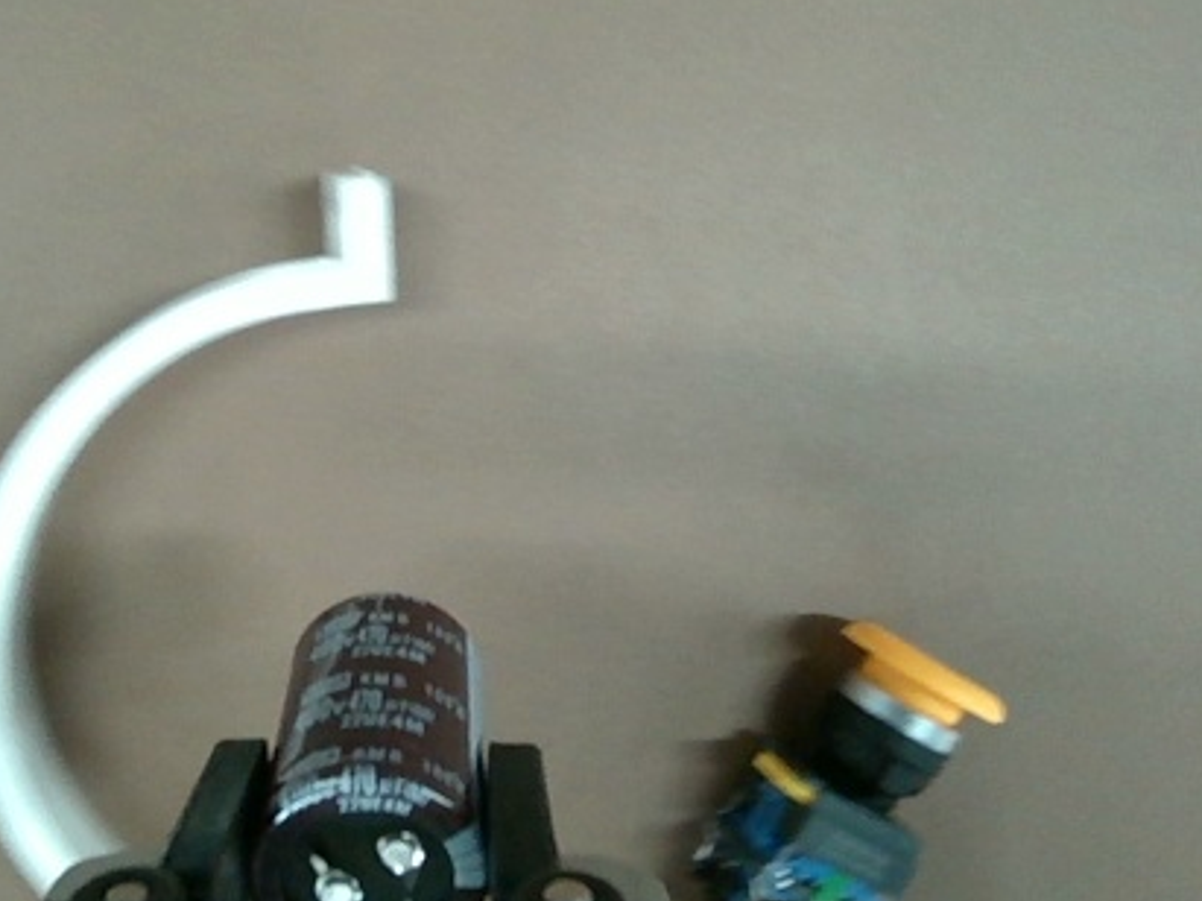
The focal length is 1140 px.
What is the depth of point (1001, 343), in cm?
27.9
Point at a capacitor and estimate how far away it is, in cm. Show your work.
Position in the image: (367, 776)
Edge pixels: (273, 779), (481, 779)
Size in the image = 481 - 273 = 208 px
Physical size ≈ 2.6 cm
Distance from the camera = focal length * physical size / size in the image = 1140 * 2.6 / 208 = 14.2 cm
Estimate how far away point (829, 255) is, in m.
0.27
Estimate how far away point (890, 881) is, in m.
0.25
